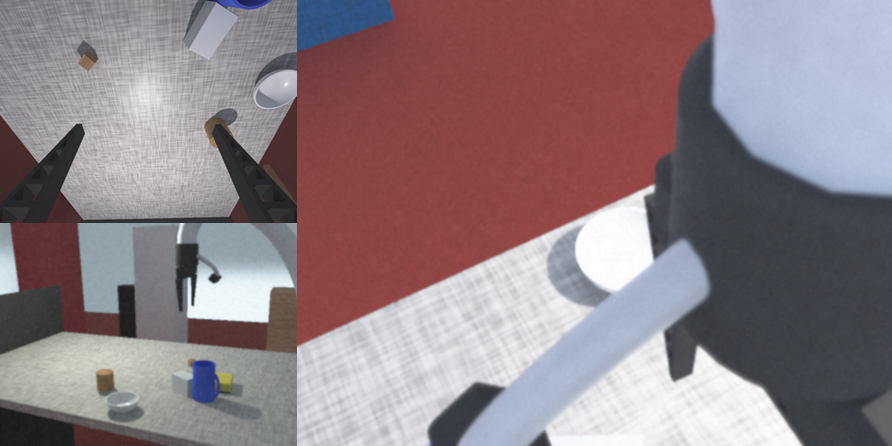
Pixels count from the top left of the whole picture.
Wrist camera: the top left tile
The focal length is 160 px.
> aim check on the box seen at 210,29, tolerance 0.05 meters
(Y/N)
N
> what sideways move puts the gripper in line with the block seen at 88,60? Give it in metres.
left by 0.119
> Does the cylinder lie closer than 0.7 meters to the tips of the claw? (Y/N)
Y
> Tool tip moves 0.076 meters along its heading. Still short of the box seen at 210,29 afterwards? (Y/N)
Y
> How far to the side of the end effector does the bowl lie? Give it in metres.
right by 0.297
